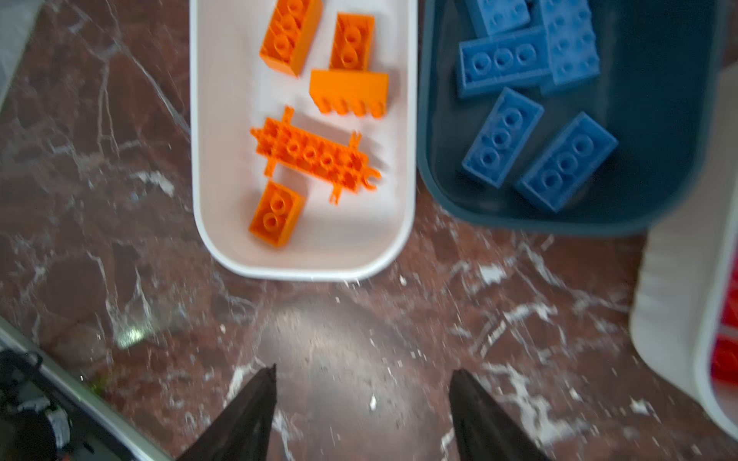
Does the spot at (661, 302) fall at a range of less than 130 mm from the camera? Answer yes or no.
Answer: No
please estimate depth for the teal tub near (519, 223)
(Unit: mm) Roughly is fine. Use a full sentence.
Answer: From the lens, the teal tub near (519, 223) is about 162 mm away.
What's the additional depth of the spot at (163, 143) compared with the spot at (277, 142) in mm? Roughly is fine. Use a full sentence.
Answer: Taking the spot at (277, 142) as the reference, the spot at (163, 143) is farther away by 44 mm.
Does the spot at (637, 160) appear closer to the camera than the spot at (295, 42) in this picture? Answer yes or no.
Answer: Yes
